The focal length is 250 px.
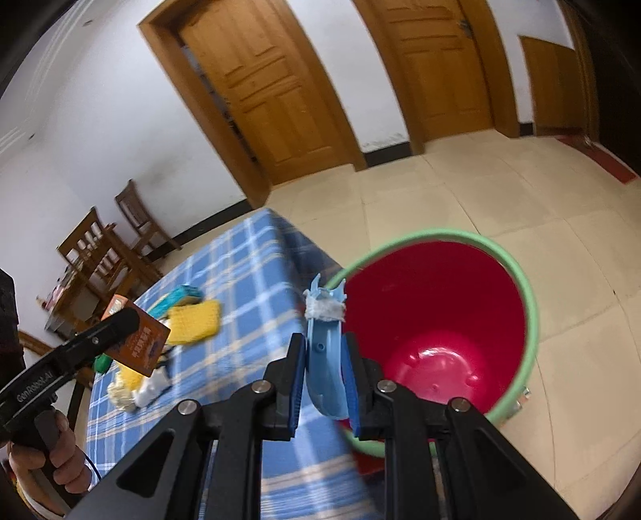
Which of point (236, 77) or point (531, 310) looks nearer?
point (531, 310)

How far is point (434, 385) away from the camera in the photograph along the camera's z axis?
36.9 centimetres

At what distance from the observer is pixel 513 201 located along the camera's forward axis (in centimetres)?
90.3

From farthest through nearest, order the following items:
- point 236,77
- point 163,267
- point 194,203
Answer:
point 163,267
point 194,203
point 236,77

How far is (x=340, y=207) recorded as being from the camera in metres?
1.441

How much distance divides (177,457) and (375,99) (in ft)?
5.790

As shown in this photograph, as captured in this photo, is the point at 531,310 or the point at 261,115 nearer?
the point at 531,310

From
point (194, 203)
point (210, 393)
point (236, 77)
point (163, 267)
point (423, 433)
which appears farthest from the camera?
point (163, 267)

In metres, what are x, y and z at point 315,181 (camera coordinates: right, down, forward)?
(-0.045, -0.775, 1.856)

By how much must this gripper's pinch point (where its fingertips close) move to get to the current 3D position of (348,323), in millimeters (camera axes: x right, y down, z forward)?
(36, 26, 204)

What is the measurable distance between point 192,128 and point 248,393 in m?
2.017

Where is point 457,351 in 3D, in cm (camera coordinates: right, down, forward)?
(24.1, 13.0, 37.6)

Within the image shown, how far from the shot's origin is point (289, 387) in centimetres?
7.8

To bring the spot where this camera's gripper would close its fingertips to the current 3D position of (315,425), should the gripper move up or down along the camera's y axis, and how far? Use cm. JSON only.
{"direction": "down", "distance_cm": 7.5}

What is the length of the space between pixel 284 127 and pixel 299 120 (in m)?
0.147

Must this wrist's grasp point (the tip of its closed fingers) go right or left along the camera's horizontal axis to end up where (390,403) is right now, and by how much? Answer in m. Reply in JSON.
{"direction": "right", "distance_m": 0.022}

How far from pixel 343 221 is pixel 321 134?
89.8 cm

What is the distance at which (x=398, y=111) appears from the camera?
4.315 feet

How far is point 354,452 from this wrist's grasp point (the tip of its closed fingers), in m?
0.098

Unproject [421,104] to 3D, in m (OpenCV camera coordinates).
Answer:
(0.755, -1.316, 1.406)

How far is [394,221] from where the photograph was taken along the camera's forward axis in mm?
1164

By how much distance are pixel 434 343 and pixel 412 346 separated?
42 millimetres

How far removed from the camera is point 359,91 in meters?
1.230

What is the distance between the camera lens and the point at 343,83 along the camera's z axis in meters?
1.198

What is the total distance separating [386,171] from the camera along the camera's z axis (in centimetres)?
153.2

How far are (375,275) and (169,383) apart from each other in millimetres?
307

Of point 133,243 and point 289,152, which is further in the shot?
point 133,243
